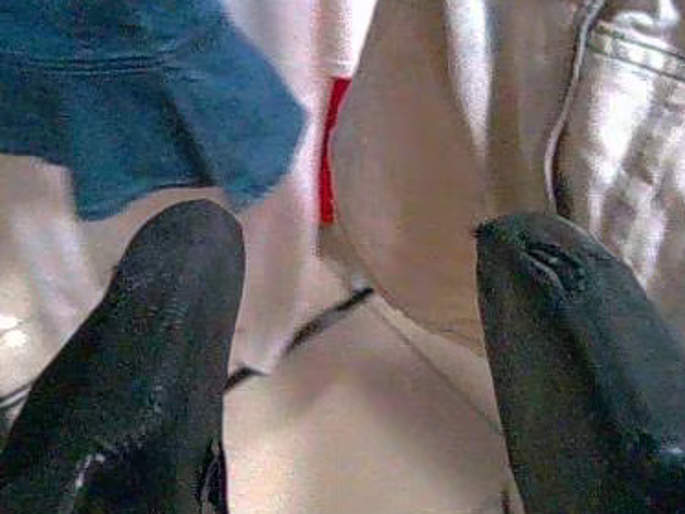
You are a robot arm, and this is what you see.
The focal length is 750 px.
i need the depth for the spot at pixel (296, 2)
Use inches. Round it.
Its depth is about 19 in.
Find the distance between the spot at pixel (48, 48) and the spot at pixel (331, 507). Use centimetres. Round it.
It comes to 60 cm.
